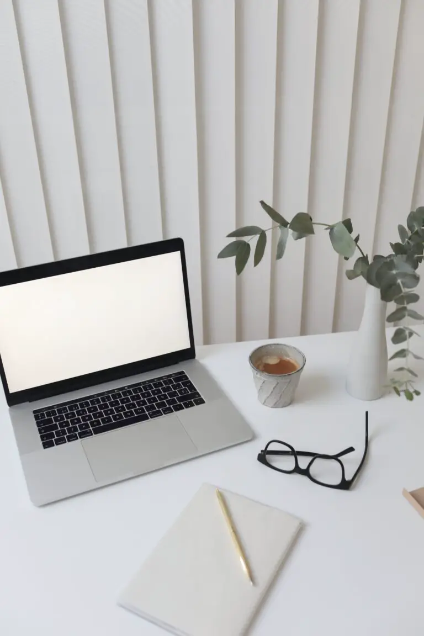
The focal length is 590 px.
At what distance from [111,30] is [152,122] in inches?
8.6

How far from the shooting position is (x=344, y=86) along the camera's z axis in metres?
1.48

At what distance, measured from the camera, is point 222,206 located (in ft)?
5.12

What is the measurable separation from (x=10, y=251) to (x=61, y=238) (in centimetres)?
13

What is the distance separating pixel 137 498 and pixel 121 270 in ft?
1.29

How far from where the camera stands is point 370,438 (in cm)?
92

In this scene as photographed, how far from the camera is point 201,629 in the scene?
2.10 feet

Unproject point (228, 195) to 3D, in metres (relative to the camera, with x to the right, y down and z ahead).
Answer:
(0.04, -0.32, 1.55)

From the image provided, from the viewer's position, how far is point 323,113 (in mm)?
1511

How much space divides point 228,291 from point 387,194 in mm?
530

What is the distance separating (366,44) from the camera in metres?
1.45

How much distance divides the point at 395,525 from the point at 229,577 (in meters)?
0.23

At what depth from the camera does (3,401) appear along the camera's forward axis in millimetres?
1034

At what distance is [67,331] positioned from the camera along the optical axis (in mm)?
1007

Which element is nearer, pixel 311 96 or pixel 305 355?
pixel 305 355

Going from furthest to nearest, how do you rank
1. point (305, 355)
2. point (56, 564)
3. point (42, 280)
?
point (305, 355), point (42, 280), point (56, 564)

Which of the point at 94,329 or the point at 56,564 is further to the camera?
the point at 94,329

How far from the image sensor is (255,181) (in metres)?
1.55

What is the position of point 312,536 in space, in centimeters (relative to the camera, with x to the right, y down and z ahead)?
(13, 28, 76)

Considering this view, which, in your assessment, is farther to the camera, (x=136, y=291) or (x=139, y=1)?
(x=139, y=1)

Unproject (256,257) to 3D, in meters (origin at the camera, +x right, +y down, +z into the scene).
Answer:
(0.07, -0.09, 0.92)

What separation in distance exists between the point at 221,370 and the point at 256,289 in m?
0.63

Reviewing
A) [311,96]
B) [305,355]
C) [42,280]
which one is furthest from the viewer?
[311,96]
